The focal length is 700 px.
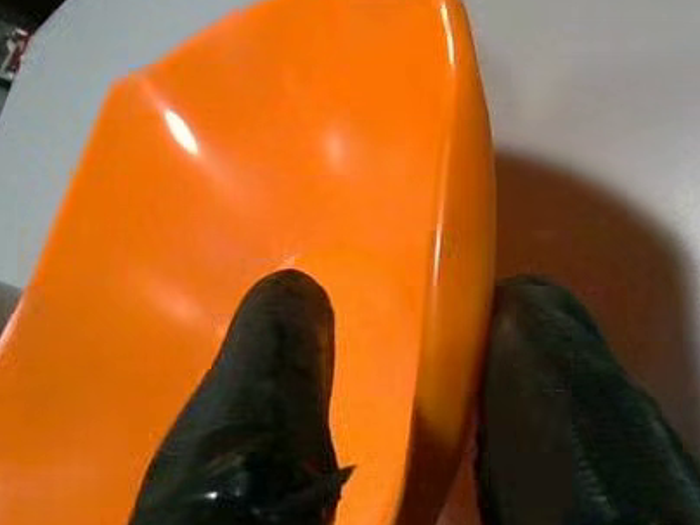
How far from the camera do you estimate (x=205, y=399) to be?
7.2 cm

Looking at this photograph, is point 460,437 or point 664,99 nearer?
point 460,437

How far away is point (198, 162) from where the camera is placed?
22.4 cm

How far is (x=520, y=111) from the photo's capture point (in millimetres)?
184

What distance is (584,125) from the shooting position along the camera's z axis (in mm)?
166

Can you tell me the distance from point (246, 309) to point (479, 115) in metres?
0.046

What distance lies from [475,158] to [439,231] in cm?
1.5

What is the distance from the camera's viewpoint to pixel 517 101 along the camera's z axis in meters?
0.186

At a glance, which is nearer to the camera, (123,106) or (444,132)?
(444,132)

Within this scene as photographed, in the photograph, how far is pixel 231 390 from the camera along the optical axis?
0.071 m

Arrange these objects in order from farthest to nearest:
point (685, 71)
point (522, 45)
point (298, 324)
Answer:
1. point (522, 45)
2. point (685, 71)
3. point (298, 324)

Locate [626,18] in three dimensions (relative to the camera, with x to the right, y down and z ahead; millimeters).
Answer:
(67, -59, 169)

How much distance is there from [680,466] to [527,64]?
0.145 metres

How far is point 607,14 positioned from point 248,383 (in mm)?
147

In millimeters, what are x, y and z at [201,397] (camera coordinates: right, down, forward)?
(-15, 14, 72)

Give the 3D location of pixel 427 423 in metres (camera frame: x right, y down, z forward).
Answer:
(0.009, 0.019, 0.084)

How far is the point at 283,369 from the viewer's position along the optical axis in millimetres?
74

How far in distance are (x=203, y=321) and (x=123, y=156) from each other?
0.197 feet

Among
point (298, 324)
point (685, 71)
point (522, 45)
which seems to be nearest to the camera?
point (298, 324)

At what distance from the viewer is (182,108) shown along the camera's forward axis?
0.220 m

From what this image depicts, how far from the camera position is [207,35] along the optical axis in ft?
0.652

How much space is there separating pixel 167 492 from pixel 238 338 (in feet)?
0.069

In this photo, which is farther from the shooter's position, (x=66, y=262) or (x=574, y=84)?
(x=66, y=262)
